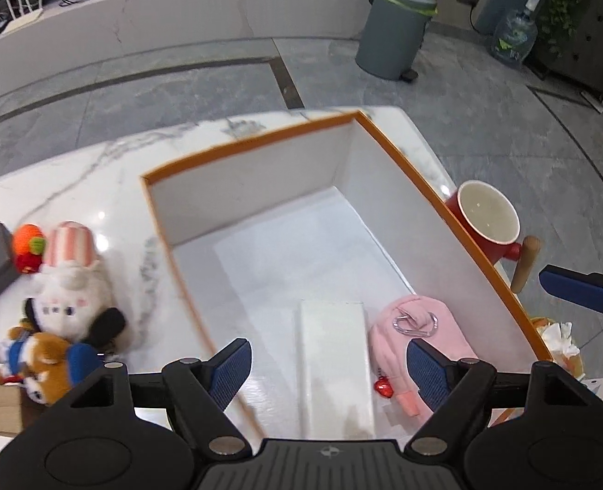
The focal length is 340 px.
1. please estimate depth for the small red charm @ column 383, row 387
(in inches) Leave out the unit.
11.5
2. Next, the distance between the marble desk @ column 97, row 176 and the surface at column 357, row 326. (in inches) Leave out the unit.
14.2
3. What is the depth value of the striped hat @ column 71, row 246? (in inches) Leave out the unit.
10.1
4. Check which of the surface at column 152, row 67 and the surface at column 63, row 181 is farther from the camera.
surface at column 152, row 67
